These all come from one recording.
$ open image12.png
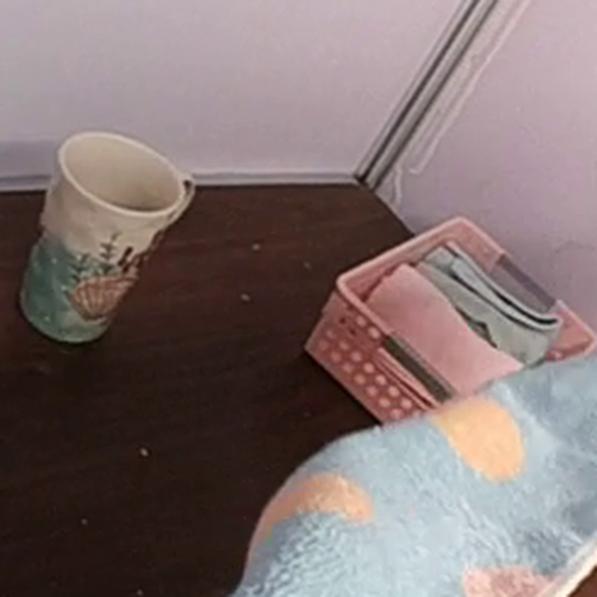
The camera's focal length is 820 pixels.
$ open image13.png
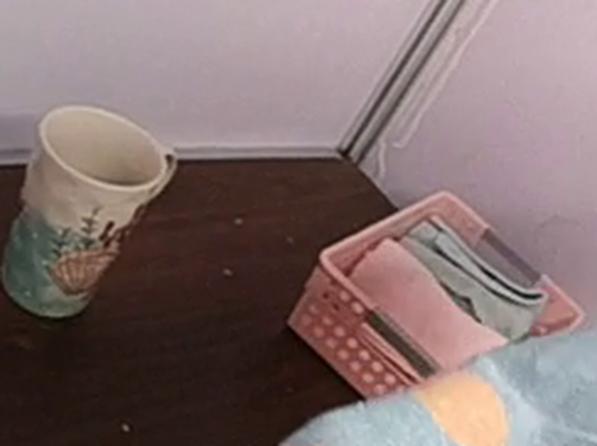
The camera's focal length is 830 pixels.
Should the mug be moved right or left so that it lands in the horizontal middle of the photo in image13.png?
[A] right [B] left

[A]

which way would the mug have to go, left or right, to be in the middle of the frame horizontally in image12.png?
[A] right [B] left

[A]

